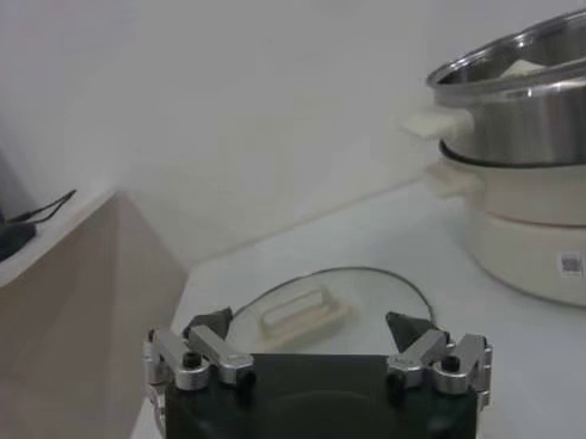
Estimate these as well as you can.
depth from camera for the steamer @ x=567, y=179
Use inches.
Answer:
11.4 in
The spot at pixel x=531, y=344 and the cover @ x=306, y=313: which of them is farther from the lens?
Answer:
the cover @ x=306, y=313
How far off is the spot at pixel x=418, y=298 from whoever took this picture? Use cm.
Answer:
44.1 cm
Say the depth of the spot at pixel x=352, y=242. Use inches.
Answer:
24.2 in
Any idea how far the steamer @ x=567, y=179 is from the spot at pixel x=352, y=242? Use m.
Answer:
0.350 m
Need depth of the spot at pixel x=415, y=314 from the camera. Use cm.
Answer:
42.1 cm
